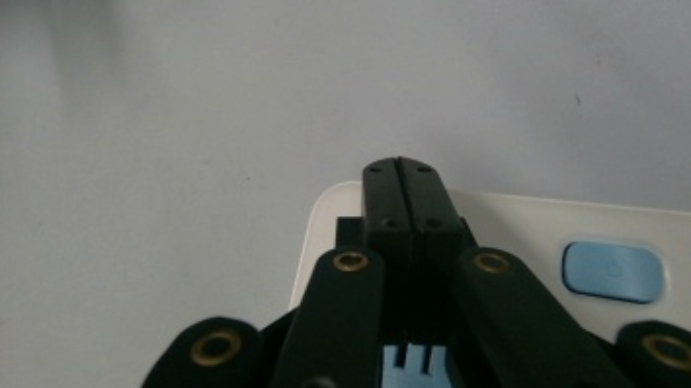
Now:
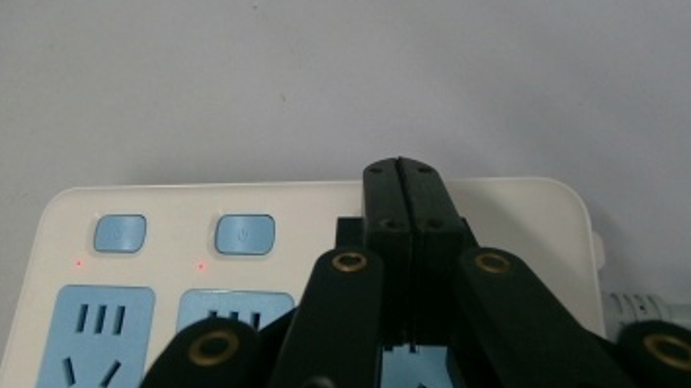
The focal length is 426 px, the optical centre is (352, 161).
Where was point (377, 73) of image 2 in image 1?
out of view
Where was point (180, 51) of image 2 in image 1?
[433, 35]
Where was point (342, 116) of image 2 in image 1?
[669, 129]
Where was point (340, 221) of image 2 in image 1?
on the gripper
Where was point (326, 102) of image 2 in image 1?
[643, 110]
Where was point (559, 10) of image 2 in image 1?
out of view
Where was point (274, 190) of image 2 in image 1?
[650, 218]
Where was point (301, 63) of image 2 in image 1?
[601, 59]
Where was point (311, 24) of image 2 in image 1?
[612, 13]
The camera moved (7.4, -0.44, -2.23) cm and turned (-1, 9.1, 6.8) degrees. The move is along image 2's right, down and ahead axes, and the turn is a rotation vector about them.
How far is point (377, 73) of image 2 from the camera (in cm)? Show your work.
Match in image 1: out of view, so can't triangulate
Estimated depth: about 16.1 cm
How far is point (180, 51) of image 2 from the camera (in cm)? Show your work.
Match in image 1: (433, 35)
Lens distortion: small
Corrected for the turn = (433, 35) rotated by (1, -9.1, -6.8) degrees = (349, 24)
Parallax in x = 349 - 180 = 169 px
Pixels from centre = 349 - 352 = -3 px
Depth = (focal length * move right - pixels from centre * move ahead) / parallax = (426 * 7.4 - (-3) * (-2.23)) / 169 = (3152.4 - 6.69) / 169 = 3145.71 / 169 = 18.6 cm
